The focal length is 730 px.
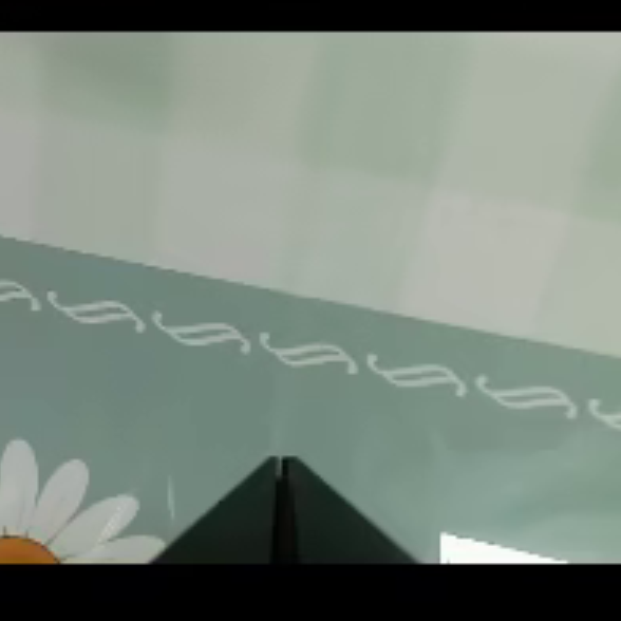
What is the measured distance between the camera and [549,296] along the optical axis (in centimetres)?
23.8

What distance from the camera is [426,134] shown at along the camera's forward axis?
0.737 ft

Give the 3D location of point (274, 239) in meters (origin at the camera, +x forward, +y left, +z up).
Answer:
(0.239, 0.012, 0.023)

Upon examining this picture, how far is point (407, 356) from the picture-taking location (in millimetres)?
249

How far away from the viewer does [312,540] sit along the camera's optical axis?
14.1 cm

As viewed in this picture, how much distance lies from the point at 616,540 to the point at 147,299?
7.44 inches

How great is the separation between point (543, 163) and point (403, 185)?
42mm

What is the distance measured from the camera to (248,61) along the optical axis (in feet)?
0.727

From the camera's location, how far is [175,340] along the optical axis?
0.830 feet

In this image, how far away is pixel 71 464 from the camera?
27.2 cm

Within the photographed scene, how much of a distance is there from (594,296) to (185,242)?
13.3cm

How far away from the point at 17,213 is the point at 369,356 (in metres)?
0.129

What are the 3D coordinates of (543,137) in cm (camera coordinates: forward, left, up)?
(22.2, -6.9, 5.1)

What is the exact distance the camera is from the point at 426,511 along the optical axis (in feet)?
0.879

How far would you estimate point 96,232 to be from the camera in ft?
0.795

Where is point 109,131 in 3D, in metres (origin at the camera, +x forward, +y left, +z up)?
(0.231, 0.064, 0.057)

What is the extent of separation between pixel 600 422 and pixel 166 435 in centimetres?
15.3

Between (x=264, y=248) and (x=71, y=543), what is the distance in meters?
0.146
